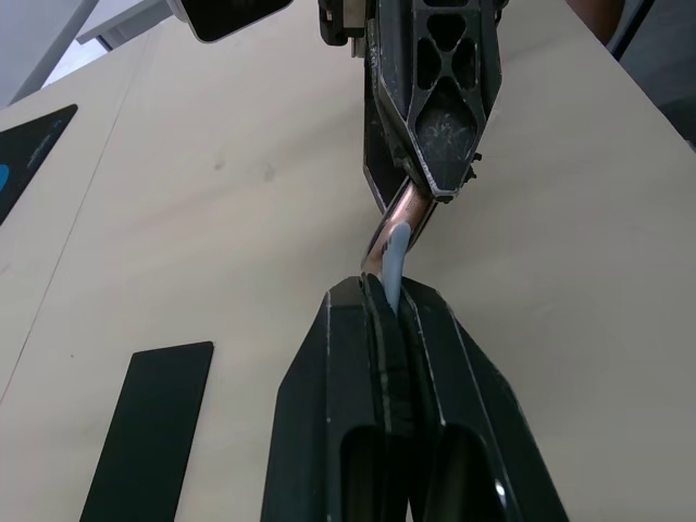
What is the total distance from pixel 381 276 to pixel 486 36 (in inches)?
2.27

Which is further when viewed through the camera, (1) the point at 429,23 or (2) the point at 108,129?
(2) the point at 108,129

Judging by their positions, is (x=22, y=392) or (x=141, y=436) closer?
(x=141, y=436)

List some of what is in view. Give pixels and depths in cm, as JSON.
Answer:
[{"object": "pale blue strap", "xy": [394, 253], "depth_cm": 8.7}]

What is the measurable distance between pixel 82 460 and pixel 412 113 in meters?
0.257

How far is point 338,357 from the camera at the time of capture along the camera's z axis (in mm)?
63

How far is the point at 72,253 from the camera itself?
37.3cm

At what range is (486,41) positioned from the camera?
92 mm

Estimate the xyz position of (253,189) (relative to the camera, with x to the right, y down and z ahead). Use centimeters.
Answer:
(-6.5, -5.1, 30.8)

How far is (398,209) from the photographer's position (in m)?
0.096

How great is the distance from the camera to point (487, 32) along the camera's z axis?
92 millimetres

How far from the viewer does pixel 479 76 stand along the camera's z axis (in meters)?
0.092

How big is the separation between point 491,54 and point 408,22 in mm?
19

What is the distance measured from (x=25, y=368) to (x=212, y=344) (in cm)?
17.3

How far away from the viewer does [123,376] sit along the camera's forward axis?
10.14 inches

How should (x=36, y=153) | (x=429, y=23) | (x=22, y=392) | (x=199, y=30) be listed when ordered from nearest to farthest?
(x=429, y=23), (x=199, y=30), (x=22, y=392), (x=36, y=153)

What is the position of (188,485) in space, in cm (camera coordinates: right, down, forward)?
(-7.2, 10.4, 19.7)

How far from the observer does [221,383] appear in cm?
22.2
